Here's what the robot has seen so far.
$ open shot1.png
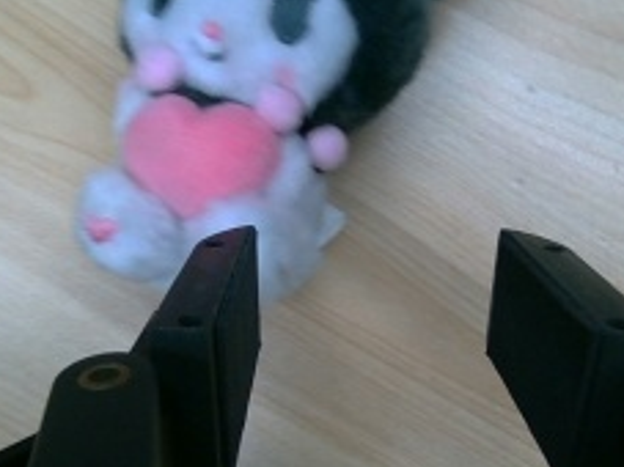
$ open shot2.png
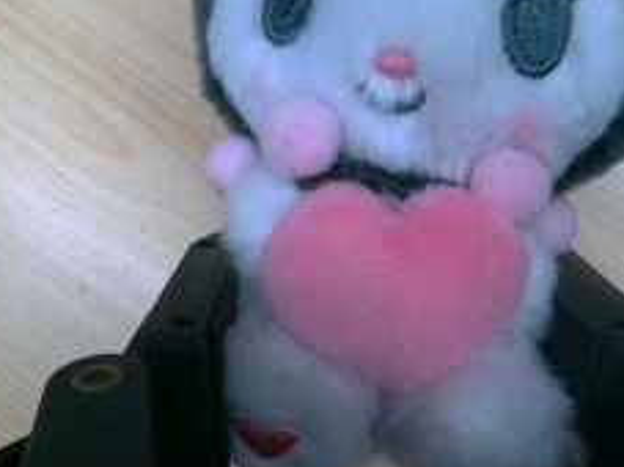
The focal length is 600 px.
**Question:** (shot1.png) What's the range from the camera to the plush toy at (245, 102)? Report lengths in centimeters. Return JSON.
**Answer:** {"estimate_cm": 13.3}

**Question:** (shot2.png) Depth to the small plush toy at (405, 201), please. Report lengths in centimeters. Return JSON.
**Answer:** {"estimate_cm": 8.1}

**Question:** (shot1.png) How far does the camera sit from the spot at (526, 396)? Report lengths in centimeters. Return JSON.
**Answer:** {"estimate_cm": 9.0}

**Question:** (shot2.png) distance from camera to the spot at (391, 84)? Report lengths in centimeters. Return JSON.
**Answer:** {"estimate_cm": 7.7}

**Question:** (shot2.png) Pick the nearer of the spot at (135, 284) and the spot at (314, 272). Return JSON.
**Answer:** {"estimate": "spot at (314, 272)"}

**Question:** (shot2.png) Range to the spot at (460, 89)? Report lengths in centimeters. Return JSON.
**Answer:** {"estimate_cm": 7.7}

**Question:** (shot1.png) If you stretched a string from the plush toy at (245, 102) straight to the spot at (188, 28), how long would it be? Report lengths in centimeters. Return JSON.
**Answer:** {"estimate_cm": 2.0}

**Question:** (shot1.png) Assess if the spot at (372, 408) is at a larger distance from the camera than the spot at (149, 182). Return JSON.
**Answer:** {"estimate": true}

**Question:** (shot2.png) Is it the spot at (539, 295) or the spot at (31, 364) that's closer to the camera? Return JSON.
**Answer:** {"estimate": "spot at (539, 295)"}

